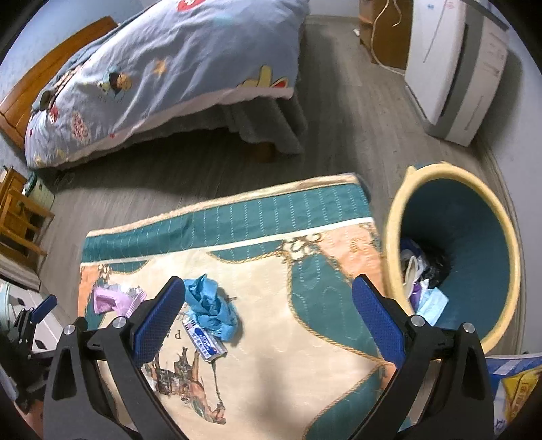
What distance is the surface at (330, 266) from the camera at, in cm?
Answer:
21.6 cm from the camera.
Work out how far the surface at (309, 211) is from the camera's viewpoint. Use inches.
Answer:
It's about 9.7 in away.
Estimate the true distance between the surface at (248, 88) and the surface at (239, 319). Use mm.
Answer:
Roughly 332 mm in a straight line.
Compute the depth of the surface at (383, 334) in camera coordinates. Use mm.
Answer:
It's about 70 mm away.
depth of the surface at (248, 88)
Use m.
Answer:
The surface at (248, 88) sits about 0.286 m away.
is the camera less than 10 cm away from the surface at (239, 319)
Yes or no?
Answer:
No.
